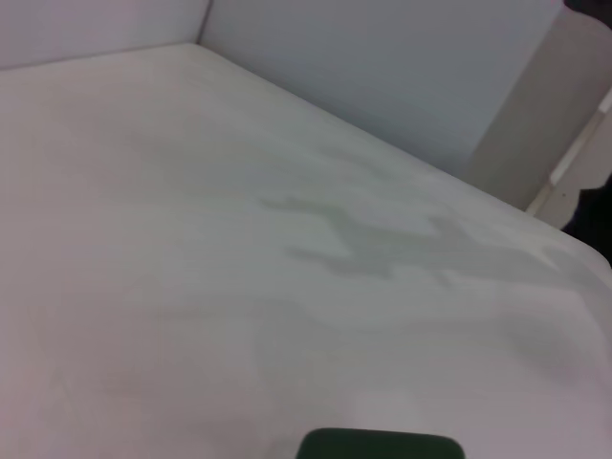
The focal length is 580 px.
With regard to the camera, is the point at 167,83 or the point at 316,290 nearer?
the point at 316,290

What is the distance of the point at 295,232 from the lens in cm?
53.0

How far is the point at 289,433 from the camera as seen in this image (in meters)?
0.342

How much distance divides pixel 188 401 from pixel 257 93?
1.864 feet

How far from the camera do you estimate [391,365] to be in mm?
441

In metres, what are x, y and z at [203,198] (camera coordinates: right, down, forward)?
(-0.085, -0.030, 0.511)

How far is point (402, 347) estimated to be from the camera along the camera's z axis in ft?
1.518

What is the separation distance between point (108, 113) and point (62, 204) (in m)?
0.168

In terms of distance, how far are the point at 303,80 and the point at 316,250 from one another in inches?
16.93

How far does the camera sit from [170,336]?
361mm

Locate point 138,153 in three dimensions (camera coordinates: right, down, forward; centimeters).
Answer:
(-14.5, -7.1, 52.5)

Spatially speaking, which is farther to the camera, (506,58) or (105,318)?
(506,58)

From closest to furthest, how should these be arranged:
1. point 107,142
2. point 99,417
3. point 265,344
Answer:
point 99,417 → point 265,344 → point 107,142

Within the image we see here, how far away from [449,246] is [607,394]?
0.209 metres

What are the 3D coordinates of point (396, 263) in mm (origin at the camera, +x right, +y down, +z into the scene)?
(93, 30, 563)

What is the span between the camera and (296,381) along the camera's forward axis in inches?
15.07

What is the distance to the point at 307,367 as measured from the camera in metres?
0.400

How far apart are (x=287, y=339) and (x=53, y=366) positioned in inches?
6.27

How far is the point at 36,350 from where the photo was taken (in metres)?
0.313

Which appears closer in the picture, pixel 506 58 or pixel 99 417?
pixel 99 417

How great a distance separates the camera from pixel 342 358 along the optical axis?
0.424m

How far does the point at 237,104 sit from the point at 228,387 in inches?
18.58

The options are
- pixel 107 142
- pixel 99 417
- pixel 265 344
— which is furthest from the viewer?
pixel 107 142
